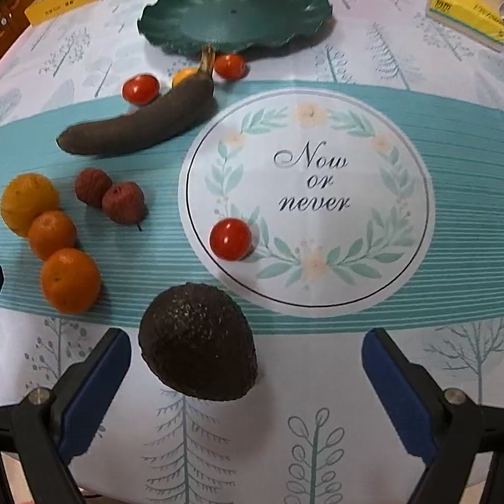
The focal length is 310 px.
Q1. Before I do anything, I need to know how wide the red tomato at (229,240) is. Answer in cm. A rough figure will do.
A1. 3 cm

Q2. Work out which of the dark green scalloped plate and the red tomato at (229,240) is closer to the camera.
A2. the red tomato

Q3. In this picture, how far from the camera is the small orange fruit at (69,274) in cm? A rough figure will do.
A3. 18 cm

